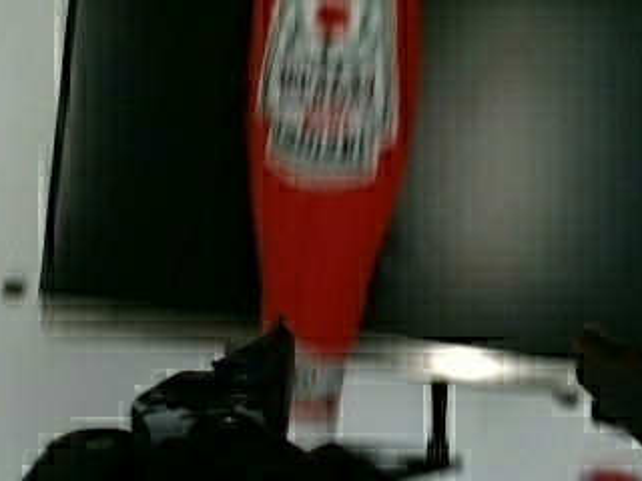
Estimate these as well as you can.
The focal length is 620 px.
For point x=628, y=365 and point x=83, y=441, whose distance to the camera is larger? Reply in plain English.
In this photo, of point x=628, y=365 and point x=83, y=441, the more distant one is point x=628, y=365.
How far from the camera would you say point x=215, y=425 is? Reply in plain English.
The range from the camera to point x=215, y=425 is 0.101 meters.
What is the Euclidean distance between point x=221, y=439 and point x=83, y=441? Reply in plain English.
The distance from point x=221, y=439 to point x=83, y=441 is 0.021 meters.
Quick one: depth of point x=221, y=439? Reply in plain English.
Seen from the camera, point x=221, y=439 lies at a depth of 0.098 meters.
